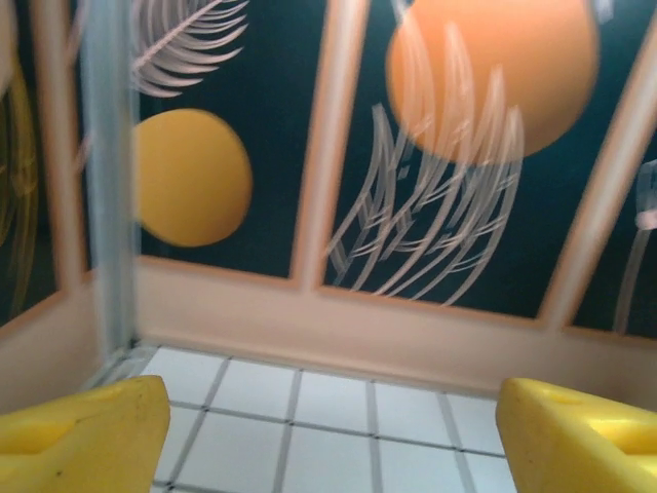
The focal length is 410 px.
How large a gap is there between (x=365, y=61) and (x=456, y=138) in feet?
0.458

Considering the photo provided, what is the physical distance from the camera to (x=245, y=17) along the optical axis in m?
0.453

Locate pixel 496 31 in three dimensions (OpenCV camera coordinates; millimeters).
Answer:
(188, -240, 444)

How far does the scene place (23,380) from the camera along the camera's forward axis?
1.358ft

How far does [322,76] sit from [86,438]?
46.8 centimetres

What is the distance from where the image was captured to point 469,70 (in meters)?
0.460

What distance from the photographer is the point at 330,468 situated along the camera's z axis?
0.421m

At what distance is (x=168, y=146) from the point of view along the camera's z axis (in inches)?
19.99

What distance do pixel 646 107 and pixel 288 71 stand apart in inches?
16.30

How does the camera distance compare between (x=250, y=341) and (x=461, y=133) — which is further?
(x=250, y=341)

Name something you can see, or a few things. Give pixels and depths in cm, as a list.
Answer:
- metal post (108,175): 49.5 cm

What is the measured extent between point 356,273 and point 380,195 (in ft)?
0.367

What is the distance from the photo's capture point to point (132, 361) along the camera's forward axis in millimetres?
537

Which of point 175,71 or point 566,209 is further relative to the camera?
point 566,209

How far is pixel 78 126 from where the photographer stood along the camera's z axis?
44.5 centimetres

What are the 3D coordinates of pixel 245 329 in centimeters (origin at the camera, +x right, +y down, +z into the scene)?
(-11.8, 11.7, 59.4)

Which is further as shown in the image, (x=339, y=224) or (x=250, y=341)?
(x=250, y=341)

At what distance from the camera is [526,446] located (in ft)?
0.267
